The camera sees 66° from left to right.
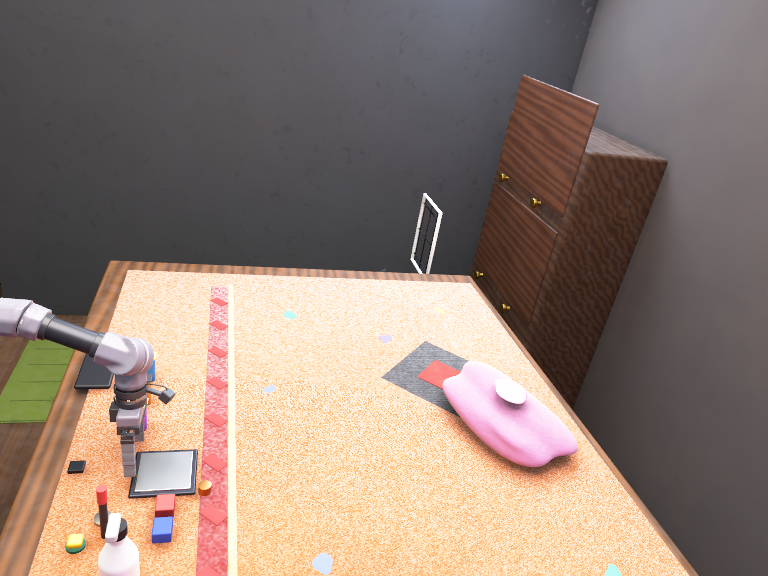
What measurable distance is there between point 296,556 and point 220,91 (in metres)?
2.218

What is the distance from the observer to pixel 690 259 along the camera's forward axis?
232.1 cm

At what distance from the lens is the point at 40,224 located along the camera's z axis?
2.863 meters

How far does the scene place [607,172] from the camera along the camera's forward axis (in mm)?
2411

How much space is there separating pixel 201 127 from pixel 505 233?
62.58 inches

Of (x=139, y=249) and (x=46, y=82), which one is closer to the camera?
(x=46, y=82)

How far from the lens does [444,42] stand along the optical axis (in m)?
2.883

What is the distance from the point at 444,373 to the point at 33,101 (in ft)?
7.188

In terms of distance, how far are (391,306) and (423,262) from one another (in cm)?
125.3

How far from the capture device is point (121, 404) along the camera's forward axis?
1.266m

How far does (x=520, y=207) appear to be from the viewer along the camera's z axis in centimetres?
286.2

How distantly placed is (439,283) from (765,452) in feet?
4.277

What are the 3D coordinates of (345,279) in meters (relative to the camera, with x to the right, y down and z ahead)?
(-0.157, -0.035, 2.382)

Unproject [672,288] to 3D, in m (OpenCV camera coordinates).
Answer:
(1.186, 0.002, 2.408)

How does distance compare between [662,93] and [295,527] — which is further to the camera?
[662,93]

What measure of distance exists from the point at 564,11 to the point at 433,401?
2.229m

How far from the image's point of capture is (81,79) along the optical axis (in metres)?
2.605

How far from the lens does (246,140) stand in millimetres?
2893

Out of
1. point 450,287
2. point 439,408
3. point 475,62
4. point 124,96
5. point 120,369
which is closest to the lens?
point 120,369

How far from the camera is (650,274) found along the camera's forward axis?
253.3 cm

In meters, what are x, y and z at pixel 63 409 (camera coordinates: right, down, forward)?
(-0.819, 0.310, 1.497)

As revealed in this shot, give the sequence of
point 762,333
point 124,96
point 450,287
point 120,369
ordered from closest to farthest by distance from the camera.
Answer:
point 120,369, point 762,333, point 450,287, point 124,96

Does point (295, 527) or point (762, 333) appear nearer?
point (295, 527)
